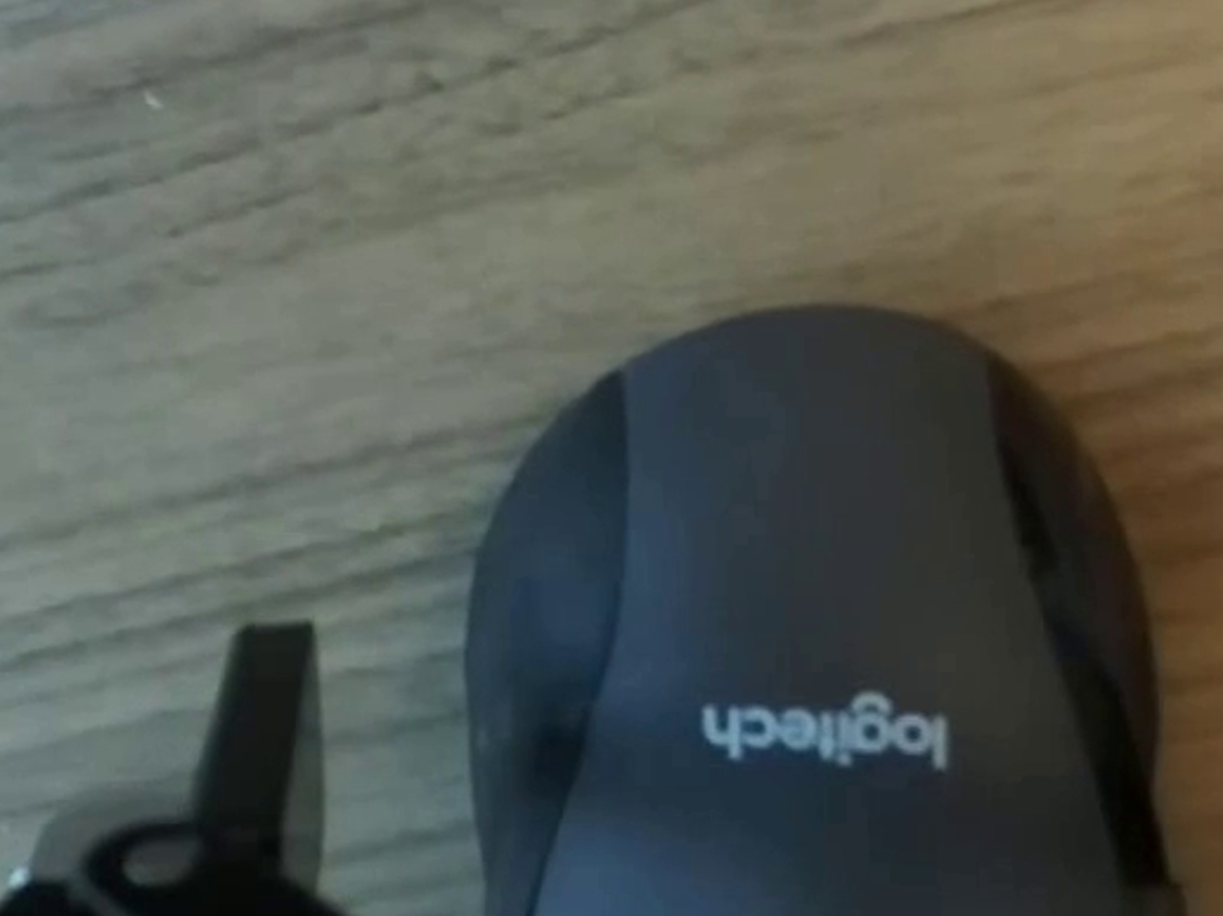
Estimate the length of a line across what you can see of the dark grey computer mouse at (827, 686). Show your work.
Actual span ≈ 6.3 cm
Opposite edges: (471, 713), (1151, 663)
Span in pixels = √((1151 − 471)² + (713 − 663)²) = 682 px
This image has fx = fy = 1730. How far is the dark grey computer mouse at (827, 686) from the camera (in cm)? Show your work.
Distance = focal length × actual span ÷ span in pixels = 1730 × 6.3 ÷ 682 = 16.0 cm
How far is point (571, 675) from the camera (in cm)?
15.9
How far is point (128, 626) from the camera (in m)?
0.19
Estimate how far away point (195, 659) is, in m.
0.19
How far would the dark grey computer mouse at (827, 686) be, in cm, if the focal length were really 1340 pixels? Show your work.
Distance = focal length × actual span ÷ span in pixels = 1340 × 6.3 ÷ 682 = 12.4 cm
